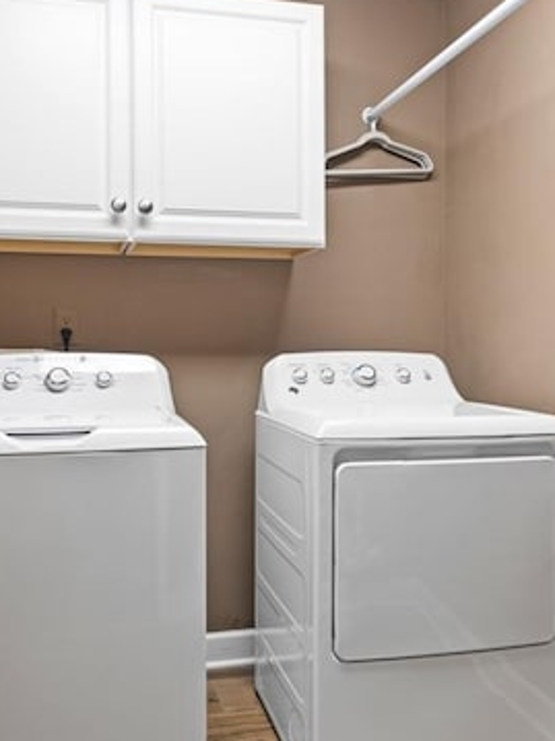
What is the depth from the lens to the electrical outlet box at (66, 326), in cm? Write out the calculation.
Edge pixels: (66, 307), (66, 350)
Actual span across the line of sight ~ 13.8 cm
Span in the image = 350 - 307 = 43 px
Focal length ~ 720 px
Distance from the camera = focal length * actual span / span in the image = 720 * 13.8 / 43 = 231.1 cm
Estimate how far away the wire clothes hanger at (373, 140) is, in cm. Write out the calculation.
Edge pixels: (325, 164), (434, 162)
Actual span across the line of sight ~ 35.1 cm
Span in the image = sqrt((434 - 325)**2 + (164 - 162)**2) = 109 px
Distance from the camera = focal length * actual span / span in the image = 720 * 35.1 / 109 = 231.9 cm
